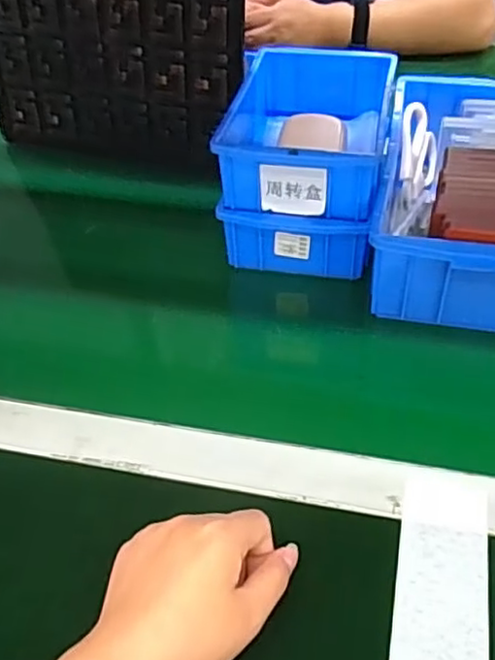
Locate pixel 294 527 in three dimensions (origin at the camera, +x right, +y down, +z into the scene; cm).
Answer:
(2.9, 11.9, 39.1)

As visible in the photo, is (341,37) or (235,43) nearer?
(235,43)

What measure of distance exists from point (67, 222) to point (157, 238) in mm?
123

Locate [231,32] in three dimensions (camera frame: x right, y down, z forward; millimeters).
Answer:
(-15, -290, 637)

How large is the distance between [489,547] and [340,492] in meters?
0.09

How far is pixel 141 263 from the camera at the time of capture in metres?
0.93

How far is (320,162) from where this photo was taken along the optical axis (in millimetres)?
502

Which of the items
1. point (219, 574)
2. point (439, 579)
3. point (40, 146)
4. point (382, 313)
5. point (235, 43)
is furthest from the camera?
point (40, 146)

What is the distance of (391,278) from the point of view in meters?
0.51

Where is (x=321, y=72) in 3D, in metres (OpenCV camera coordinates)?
(0.074, -0.255, 0.645)

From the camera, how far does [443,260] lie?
481mm

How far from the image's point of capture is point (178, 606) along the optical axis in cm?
30.8

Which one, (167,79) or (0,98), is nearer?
(167,79)

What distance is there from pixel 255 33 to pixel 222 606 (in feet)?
2.53

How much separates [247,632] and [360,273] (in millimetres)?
329

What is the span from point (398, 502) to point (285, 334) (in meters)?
0.26

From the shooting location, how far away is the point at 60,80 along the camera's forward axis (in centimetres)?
72.0

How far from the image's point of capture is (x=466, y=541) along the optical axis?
38.6 cm

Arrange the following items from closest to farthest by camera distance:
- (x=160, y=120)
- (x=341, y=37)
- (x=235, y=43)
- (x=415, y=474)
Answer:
(x=415, y=474)
(x=235, y=43)
(x=160, y=120)
(x=341, y=37)

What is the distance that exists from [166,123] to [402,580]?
0.53 meters

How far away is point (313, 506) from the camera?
16.01 inches

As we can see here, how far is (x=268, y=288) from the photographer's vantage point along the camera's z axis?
60.8 cm

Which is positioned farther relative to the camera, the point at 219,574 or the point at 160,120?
the point at 160,120
